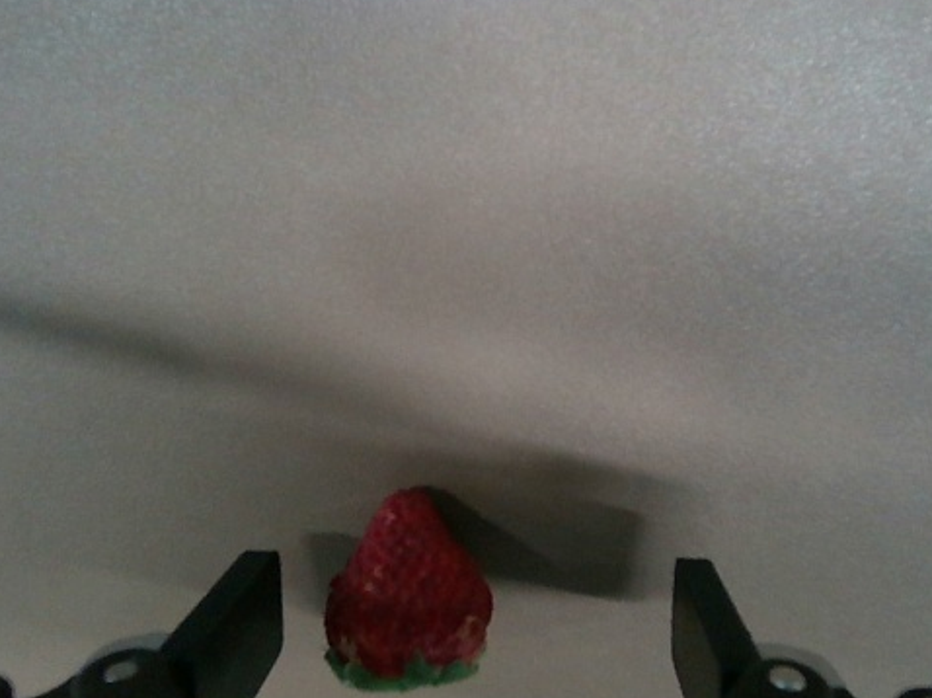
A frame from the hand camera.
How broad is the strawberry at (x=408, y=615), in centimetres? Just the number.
3.0
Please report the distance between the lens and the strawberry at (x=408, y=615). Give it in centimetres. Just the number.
13.6
